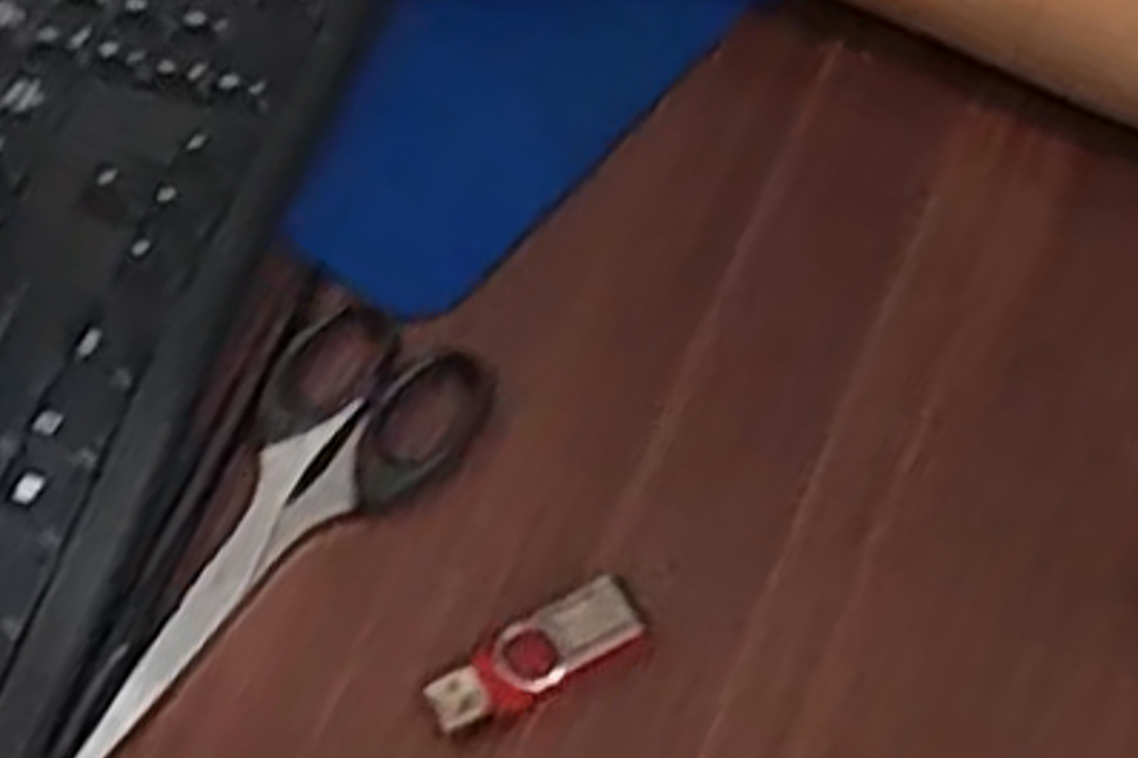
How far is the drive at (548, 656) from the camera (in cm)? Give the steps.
Opposite edges: (432, 724), (634, 597)
Real size ≈ 5.6 cm
Size in pixels = √((634 - 432)² + (724 - 597)²) = 239 px
Focal length ≈ 1840 px
Depth = focal length · real size / size in pixels = 1840 · 5.6 / 239 = 43.1 cm
